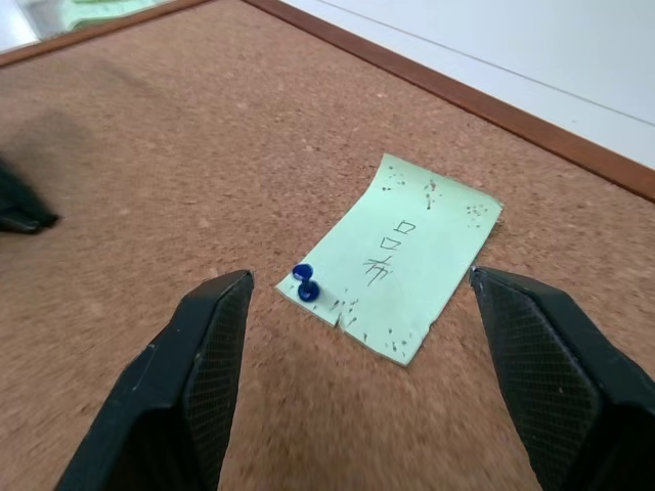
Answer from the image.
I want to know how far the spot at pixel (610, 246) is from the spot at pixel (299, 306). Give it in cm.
Straight line: 11.6 cm.
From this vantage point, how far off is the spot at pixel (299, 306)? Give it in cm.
13.5 cm or so.
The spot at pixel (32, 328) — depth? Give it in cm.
It's roughly 13.3 cm from the lens.
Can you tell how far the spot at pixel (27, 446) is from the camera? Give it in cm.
Roughly 11.0 cm.
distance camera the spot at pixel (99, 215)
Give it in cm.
About 16.6 cm.
